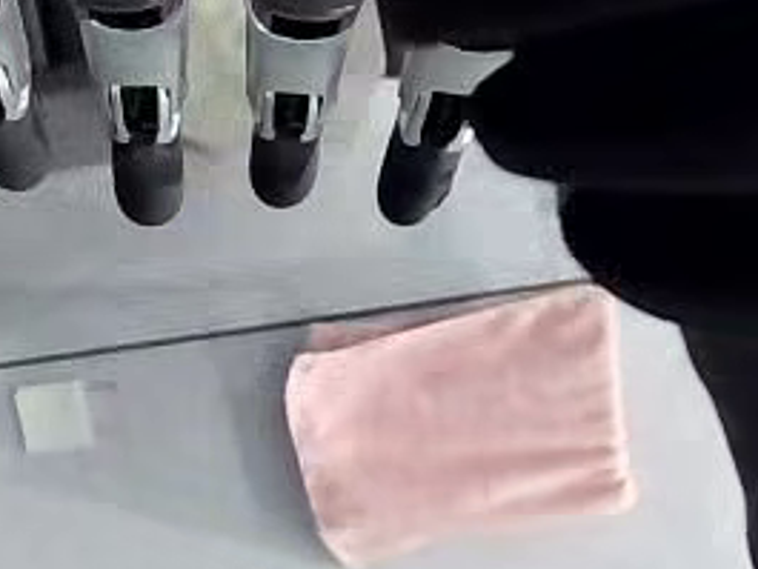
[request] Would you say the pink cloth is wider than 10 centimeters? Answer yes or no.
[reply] Yes
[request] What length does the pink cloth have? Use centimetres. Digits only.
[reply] 34.5
